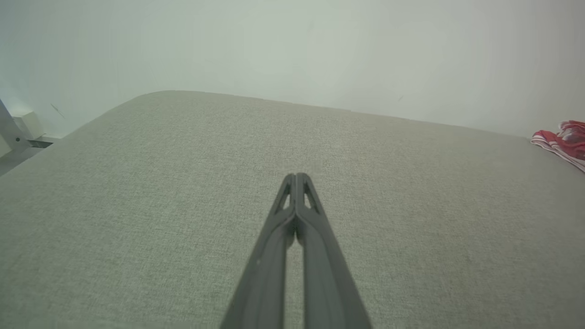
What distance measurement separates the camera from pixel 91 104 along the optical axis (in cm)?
65.5

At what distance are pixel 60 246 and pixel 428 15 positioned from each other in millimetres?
752

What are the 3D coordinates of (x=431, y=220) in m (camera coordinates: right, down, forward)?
(0.144, 0.049, 0.225)

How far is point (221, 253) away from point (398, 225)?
16.7cm

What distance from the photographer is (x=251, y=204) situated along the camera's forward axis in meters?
0.22

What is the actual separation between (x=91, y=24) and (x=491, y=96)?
110.0cm

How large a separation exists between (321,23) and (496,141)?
1.529 ft

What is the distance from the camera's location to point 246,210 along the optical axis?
0.21 metres

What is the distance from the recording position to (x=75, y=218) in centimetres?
18.8

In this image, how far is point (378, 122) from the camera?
16.25 inches

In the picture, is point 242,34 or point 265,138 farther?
point 242,34

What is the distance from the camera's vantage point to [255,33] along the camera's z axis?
0.54m

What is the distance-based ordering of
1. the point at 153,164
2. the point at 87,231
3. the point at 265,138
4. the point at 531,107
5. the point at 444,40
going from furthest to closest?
the point at 531,107
the point at 444,40
the point at 265,138
the point at 153,164
the point at 87,231

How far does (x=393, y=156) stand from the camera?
308 millimetres

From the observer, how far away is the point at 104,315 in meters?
0.14

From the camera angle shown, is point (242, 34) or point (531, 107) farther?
point (531, 107)

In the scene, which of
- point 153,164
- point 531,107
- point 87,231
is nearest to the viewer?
point 87,231

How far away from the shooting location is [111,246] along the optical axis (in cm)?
17.2

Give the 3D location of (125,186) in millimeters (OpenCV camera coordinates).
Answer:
(-173, 13, 220)

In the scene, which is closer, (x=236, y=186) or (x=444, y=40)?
(x=236, y=186)

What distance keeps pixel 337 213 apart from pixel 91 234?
22.0cm

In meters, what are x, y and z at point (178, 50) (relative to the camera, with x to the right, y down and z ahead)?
(-0.304, -0.326, 0.566)

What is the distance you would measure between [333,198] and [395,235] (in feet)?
0.22
